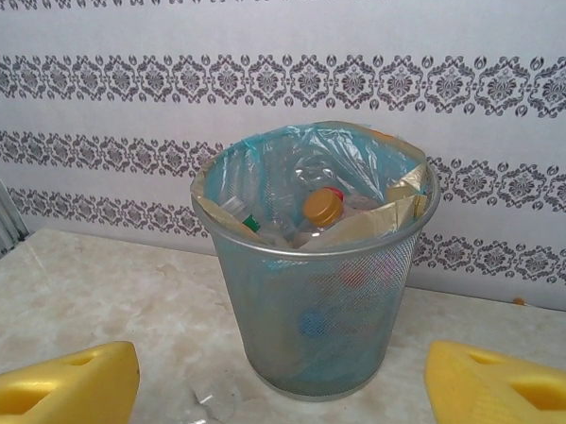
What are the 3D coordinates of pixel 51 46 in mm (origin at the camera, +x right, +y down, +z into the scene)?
(-363, -259, 577)

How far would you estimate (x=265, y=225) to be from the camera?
1.726ft

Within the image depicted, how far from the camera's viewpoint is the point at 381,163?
467mm

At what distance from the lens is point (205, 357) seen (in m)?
0.546

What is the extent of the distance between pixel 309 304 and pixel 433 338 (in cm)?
30.7

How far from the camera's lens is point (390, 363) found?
52.4 cm

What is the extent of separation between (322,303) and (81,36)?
1.745 feet

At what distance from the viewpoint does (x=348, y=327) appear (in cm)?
37.2

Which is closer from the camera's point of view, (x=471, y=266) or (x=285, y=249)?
(x=285, y=249)

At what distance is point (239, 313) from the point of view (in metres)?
0.428

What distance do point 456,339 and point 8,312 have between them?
74.7 cm

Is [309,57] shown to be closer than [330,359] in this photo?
No

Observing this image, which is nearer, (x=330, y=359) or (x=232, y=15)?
(x=330, y=359)

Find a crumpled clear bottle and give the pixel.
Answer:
[201,412]

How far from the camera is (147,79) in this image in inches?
22.44

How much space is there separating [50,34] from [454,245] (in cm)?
71.0

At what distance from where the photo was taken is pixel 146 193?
70.2 cm

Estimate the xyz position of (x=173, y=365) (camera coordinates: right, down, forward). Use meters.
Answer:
(-0.161, 0.226, 0.536)
